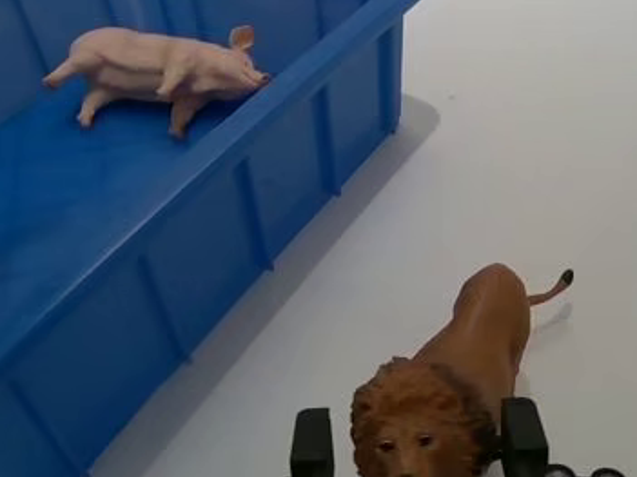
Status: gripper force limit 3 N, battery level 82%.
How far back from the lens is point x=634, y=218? About 0.275 meters.
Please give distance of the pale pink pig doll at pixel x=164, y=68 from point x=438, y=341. About 0.200 meters.
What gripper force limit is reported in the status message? 3 N
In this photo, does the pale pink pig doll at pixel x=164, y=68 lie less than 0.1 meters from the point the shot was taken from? No.
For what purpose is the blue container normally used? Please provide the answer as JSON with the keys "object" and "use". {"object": "blue container", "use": "holding or storing items"}
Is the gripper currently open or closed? The gripper is open.
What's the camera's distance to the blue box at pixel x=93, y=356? About 0.202 meters.
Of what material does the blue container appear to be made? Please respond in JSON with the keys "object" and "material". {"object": "blue container", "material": "plastic"}
